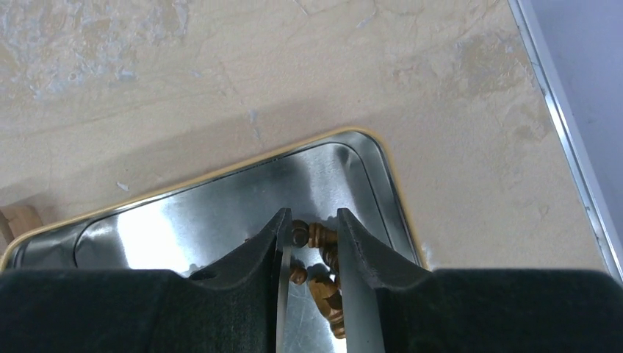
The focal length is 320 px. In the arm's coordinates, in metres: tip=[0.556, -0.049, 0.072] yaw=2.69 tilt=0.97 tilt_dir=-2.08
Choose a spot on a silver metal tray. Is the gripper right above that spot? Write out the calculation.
Silver metal tray: pixel (172, 231)
Where the gripper would land: (308, 212)
Offset right in the image ≈ -0.082 m
Offset up in the image ≈ -0.011 m
Image right, in the arm's axes = (cos(yaw), sin(yaw)) = (cos(2.69), sin(2.69)) = (-0.900, 0.436)
Image up, in the arm's axes = (-sin(yaw), cos(yaw)) = (-0.436, -0.900)
Move = offset right · image right + offset up · image up = -0.082 · (-0.900, 0.436) + (-0.011) · (-0.436, -0.900) = (0.079, -0.026) m
Goal = tip + move = (0.556, -0.049) + (0.079, -0.026) = (0.635, -0.075) m
Length of the move = √(0.079² + (-0.026)²) = 0.083 m
Lined up (within 0.02 m)? 0.083 ≥ 0.02, so no
